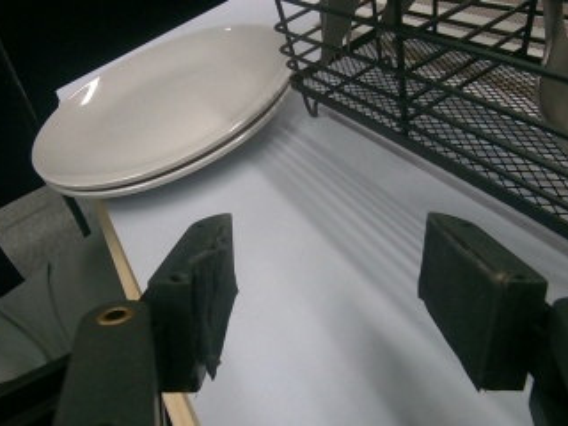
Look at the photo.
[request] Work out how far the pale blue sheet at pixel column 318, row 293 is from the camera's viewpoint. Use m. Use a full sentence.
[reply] Seen from the camera, the pale blue sheet at pixel column 318, row 293 lies at a depth of 0.16 m.
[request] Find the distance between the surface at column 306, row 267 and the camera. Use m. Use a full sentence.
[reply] Judging by eye, the surface at column 306, row 267 is 0.17 m from the camera.
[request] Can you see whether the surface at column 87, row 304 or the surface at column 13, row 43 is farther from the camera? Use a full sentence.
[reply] Given the surface at column 87, row 304 and the surface at column 13, row 43, the farther one from the lens is the surface at column 13, row 43.
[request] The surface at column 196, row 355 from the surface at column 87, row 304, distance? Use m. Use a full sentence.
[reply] The surface at column 196, row 355 and the surface at column 87, row 304 are 0.25 m apart.
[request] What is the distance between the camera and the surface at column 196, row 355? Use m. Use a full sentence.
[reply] The camera's distance to the surface at column 196, row 355 comes out to 0.07 m.
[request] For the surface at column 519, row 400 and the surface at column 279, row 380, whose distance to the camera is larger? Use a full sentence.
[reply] Between the surface at column 279, row 380 and the surface at column 519, row 400, the one that lies farther from the camera is the surface at column 279, row 380.
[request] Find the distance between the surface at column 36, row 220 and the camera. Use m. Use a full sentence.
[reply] The camera sees the surface at column 36, row 220 at a depth of 1.41 m.
